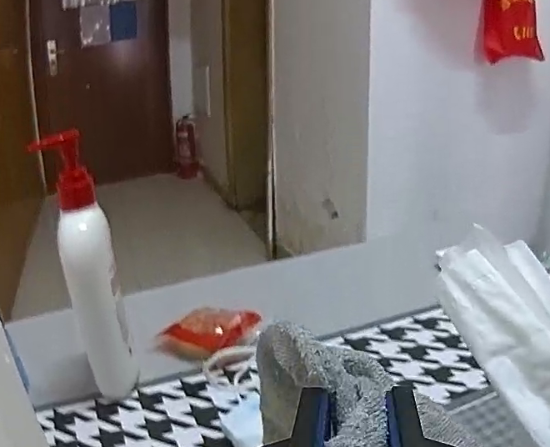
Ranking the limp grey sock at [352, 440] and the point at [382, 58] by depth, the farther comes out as the point at [382, 58].
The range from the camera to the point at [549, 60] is 1.53 m.
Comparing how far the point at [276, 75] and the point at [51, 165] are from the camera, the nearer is the point at [276, 75].
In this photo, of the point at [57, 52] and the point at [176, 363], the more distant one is the point at [57, 52].
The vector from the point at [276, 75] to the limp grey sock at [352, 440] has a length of 2.05 m.
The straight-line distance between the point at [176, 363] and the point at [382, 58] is 1.15 m.
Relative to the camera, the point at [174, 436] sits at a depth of 0.33 m.
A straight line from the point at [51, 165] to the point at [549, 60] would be 3.30 m long.
